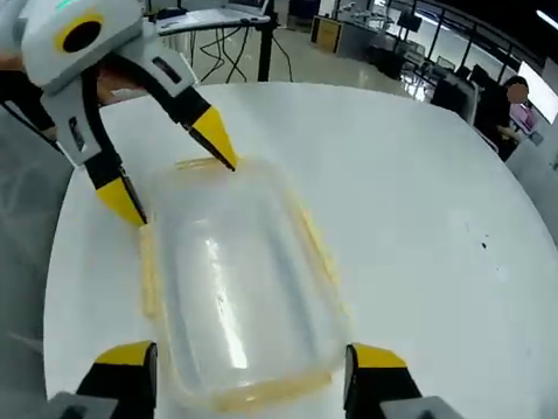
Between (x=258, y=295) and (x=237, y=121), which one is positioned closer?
(x=258, y=295)

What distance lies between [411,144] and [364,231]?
0.29 m

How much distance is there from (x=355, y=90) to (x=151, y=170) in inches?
21.81

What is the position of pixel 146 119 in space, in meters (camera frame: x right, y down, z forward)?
(-0.223, -0.161, 0.360)

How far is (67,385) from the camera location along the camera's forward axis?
0.350ft

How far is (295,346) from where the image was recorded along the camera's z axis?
0.16 metres

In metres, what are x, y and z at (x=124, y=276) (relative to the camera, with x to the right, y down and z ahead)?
(-0.142, 0.061, 0.189)

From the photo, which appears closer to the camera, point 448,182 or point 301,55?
point 448,182

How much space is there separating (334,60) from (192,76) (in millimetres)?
4182

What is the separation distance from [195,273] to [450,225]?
0.35 m

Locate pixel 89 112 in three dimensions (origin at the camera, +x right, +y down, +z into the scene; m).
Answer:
(-0.127, -0.071, 0.122)

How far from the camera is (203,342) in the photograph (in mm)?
154

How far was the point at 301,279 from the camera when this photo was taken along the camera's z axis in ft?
0.66

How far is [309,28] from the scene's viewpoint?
169.91 inches

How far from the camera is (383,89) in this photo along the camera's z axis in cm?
285.9

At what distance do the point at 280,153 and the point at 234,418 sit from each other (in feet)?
1.02

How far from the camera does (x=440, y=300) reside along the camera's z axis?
0.22 meters

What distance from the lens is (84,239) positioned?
202 mm

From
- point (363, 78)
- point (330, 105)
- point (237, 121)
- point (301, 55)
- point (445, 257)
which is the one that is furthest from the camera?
point (301, 55)

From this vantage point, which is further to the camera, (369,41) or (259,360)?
(369,41)

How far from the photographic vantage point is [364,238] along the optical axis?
0.859 ft

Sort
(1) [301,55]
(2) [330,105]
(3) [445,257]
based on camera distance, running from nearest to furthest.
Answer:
(3) [445,257], (2) [330,105], (1) [301,55]

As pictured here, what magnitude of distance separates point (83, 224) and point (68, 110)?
15.8 cm
